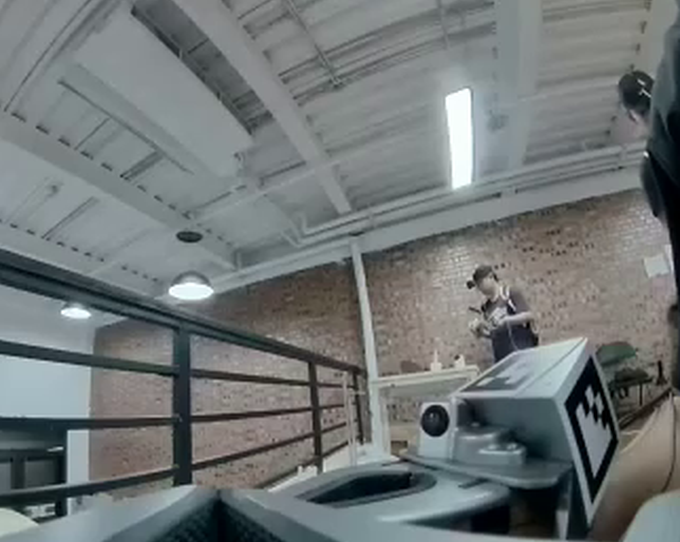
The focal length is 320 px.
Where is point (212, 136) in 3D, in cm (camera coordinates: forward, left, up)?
(275.8, 109.6, 130.2)

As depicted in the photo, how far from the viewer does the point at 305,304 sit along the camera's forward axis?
4971 millimetres

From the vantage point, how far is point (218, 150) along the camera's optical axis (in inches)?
115.71

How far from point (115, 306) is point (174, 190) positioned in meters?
3.407

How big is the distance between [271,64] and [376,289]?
3160 mm

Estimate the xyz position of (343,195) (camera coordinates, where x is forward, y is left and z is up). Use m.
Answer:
(4.269, -0.061, 0.974)

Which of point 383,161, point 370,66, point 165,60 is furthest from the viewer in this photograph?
point 383,161

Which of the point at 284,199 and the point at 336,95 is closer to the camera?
the point at 336,95

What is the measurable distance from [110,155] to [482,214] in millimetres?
4913

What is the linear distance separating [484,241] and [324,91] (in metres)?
2.987

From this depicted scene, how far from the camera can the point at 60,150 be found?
8.046 ft

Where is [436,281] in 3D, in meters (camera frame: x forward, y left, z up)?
(4.660, -1.328, -0.128)

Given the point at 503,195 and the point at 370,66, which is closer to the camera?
the point at 370,66

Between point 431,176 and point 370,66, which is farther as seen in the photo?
point 431,176

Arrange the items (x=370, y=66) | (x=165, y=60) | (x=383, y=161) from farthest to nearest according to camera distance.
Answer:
(x=383, y=161) > (x=370, y=66) > (x=165, y=60)

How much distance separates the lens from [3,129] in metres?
1.832

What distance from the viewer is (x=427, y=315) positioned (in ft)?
14.739

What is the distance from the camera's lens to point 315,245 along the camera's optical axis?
5098 millimetres

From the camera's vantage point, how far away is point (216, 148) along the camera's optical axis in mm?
2907

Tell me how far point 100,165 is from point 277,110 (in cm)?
213.5

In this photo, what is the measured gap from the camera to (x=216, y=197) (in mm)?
4116

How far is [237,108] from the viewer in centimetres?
302.6

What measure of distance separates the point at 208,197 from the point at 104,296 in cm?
354.4
